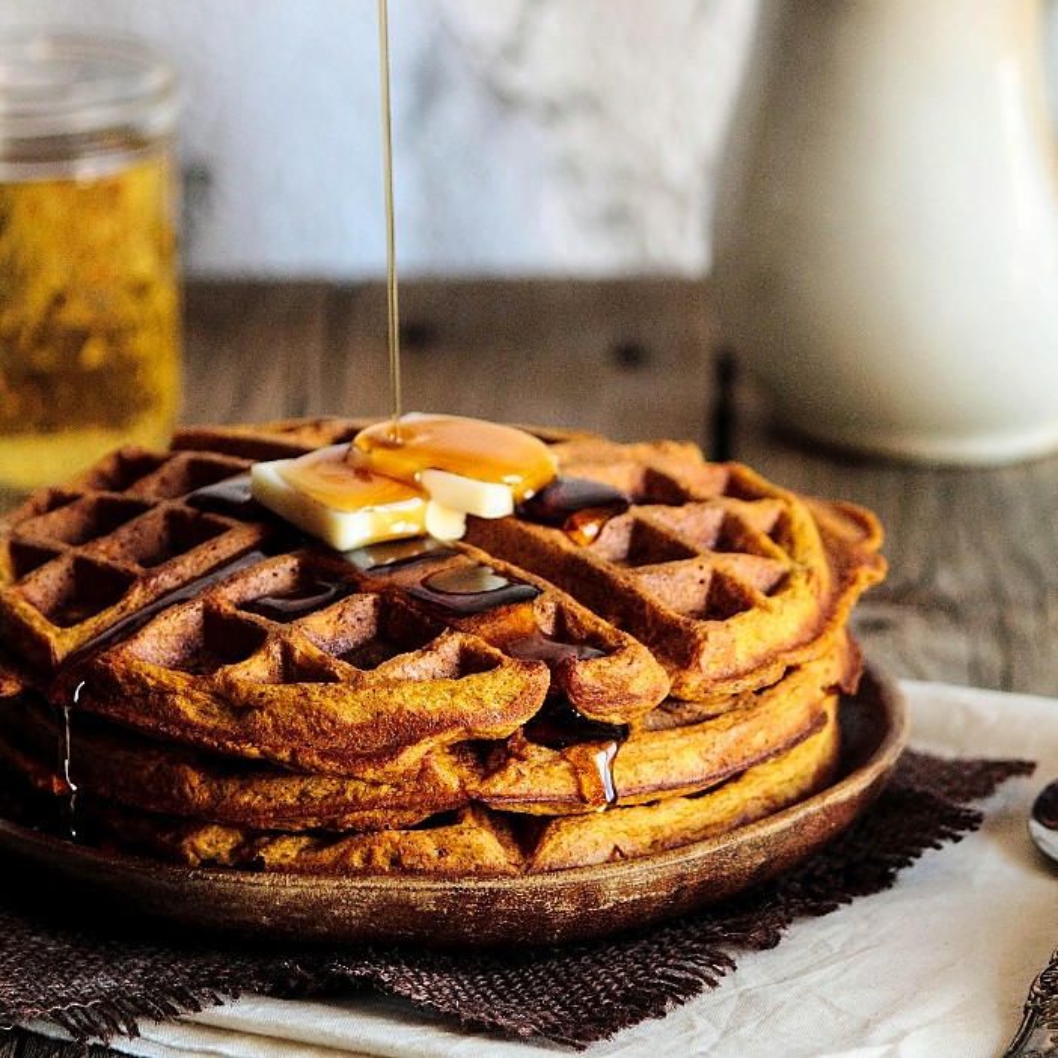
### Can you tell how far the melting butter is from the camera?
59.8 centimeters

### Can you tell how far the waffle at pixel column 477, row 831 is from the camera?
55.4 centimeters

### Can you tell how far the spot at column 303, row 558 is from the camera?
59.3 centimeters

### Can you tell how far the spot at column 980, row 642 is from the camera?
76.1 centimeters

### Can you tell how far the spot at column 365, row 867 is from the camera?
55.0 centimeters

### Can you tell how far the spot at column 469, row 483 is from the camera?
59.7 centimeters

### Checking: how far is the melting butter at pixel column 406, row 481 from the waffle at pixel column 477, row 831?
8.3 centimeters

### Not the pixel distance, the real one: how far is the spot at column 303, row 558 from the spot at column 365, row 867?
7.5 centimeters

